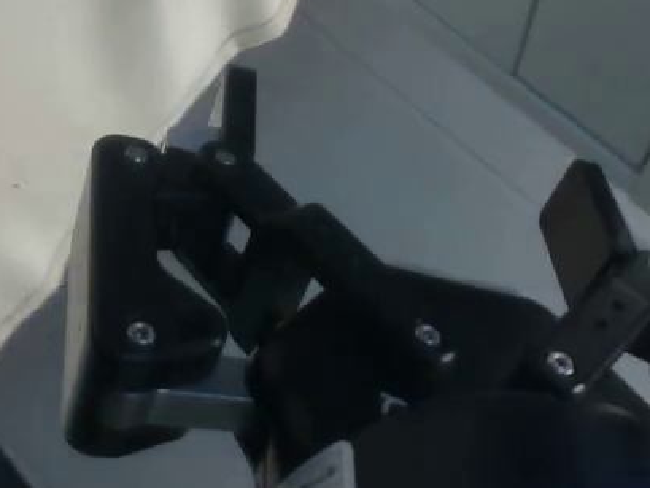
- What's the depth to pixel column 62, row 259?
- From the look of it, pixel column 62, row 259 is 0.76 meters from the camera.
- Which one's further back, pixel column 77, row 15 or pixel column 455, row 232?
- Seen from the camera, of pixel column 77, row 15 and pixel column 455, row 232 the further one is pixel column 455, row 232.
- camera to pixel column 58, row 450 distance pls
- From the lens, pixel column 58, row 450 is about 1.46 meters away.
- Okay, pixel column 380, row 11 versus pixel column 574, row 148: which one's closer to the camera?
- When pixel column 380, row 11 and pixel column 574, row 148 are compared by distance to the camera, the closer is pixel column 574, row 148.
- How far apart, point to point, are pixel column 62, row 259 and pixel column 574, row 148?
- Measured in 3D, the distance from pixel column 62, row 259 to pixel column 574, row 148 is 0.44 meters.
